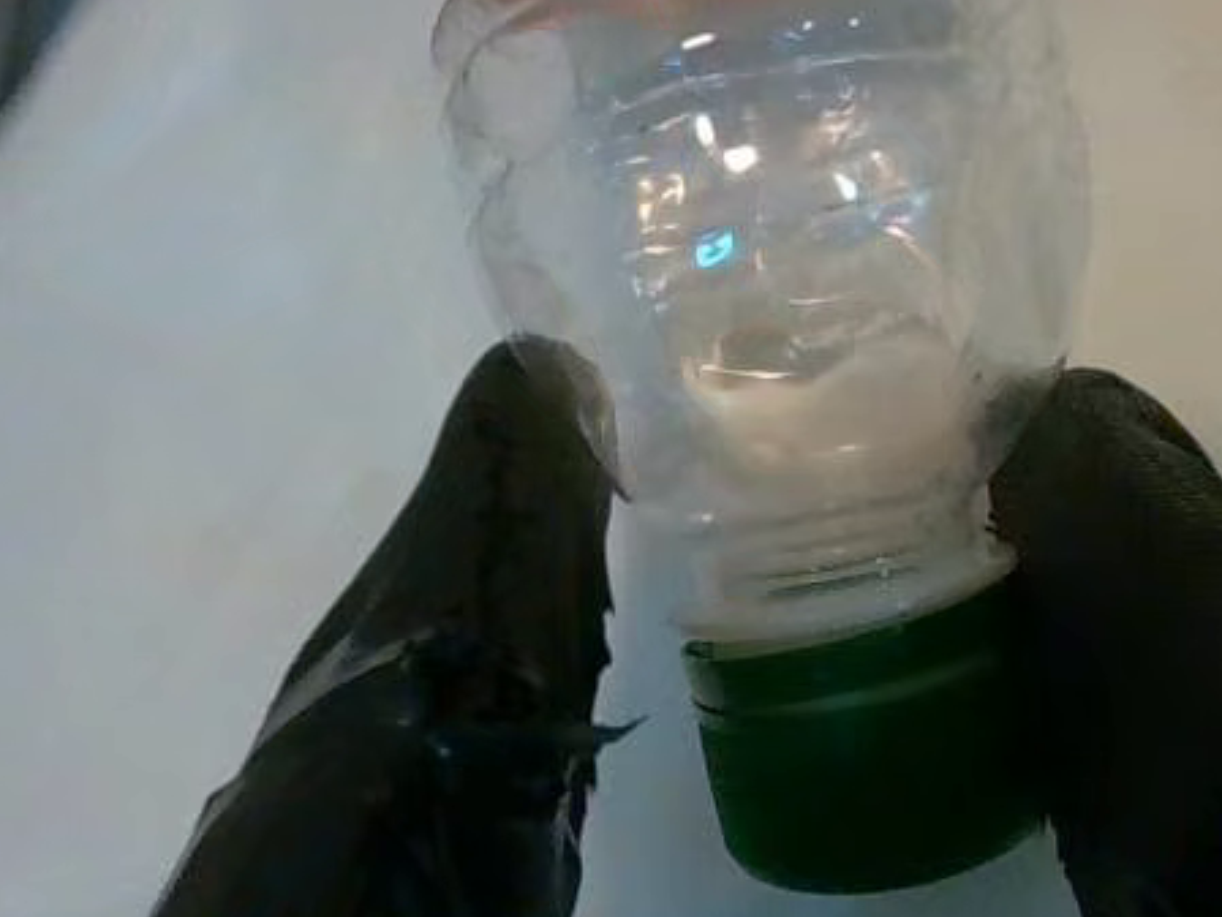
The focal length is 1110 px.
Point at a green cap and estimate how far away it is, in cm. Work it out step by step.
Pixel: (853, 774)
Opposite edges: (711, 783), (1024, 722)
Size in the image = √((1024 - 711)² + (783 - 722)²) = 319 px
Real size ≈ 2.3 cm
Depth = focal length · real size / size in the image = 1110 · 2.3 / 319 = 8.0 cm
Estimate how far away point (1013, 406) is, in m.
0.087
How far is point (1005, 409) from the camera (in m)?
0.087
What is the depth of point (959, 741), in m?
0.076
